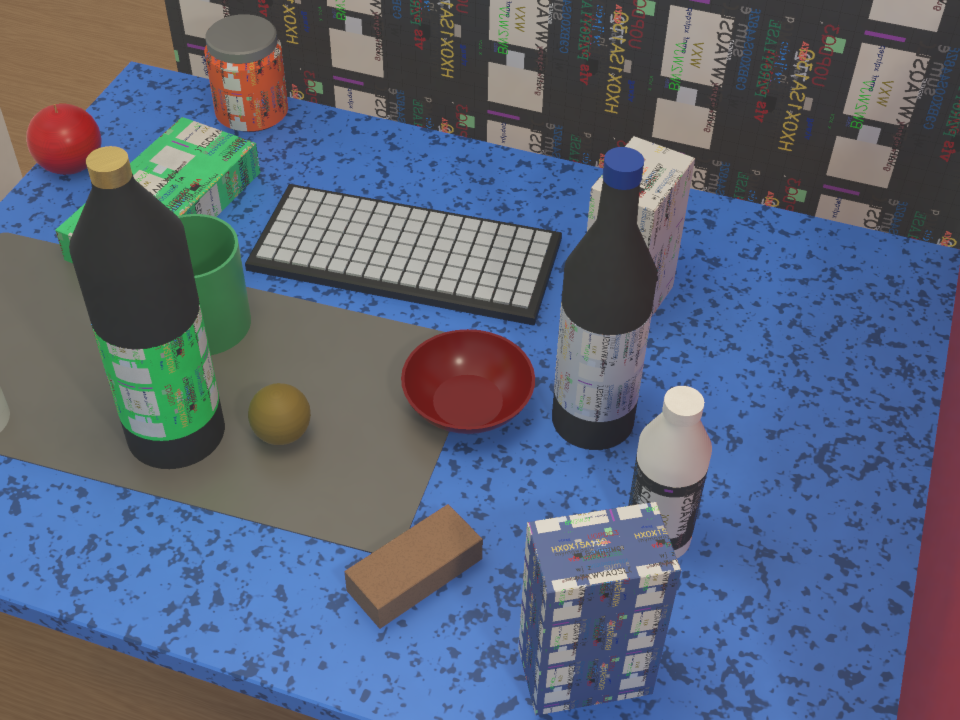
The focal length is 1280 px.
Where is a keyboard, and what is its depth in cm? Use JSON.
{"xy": [407, 253], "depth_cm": 130.5}
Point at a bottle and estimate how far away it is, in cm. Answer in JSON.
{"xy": [146, 317], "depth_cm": 99.6}
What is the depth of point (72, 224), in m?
1.287
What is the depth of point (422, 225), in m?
1.337
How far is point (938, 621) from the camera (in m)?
0.918
